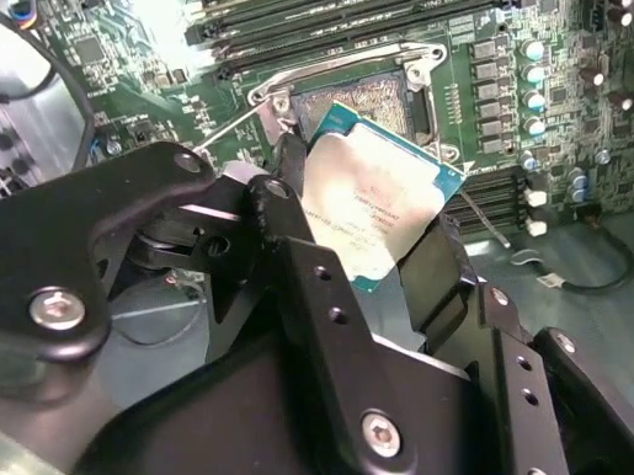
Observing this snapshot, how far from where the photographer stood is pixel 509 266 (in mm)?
286

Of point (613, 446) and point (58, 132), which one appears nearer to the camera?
point (613, 446)

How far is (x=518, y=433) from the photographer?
75 mm

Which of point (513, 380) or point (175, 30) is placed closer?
point (513, 380)

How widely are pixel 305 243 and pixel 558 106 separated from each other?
0.22m

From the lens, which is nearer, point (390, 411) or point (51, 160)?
point (390, 411)

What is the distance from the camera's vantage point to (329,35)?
0.23 meters

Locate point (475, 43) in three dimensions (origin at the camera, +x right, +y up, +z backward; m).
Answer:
(0.077, 0.094, -0.231)

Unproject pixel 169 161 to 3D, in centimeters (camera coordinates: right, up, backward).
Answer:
(-3.1, 1.6, -10.1)

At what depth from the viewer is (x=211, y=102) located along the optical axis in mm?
260

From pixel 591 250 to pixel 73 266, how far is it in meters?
0.28

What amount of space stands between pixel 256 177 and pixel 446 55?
0.17 meters

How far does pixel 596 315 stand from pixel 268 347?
0.22m

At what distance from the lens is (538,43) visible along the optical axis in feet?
0.74

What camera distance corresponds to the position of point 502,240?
29.6 centimetres

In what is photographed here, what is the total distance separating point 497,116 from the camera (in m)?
0.26

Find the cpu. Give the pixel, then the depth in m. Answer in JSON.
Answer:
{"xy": [371, 206], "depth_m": 0.144}

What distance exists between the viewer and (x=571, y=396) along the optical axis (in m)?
0.10
